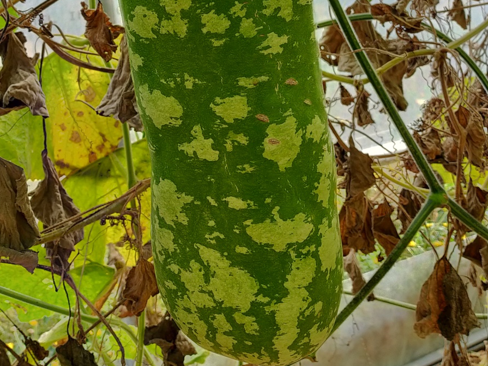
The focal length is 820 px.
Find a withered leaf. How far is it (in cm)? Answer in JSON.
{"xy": [55, 213], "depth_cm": 66.4}
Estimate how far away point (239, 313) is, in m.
0.537
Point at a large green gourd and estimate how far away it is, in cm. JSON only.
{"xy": [223, 48], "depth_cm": 49.6}
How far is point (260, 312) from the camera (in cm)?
53.5
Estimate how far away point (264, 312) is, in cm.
53.5
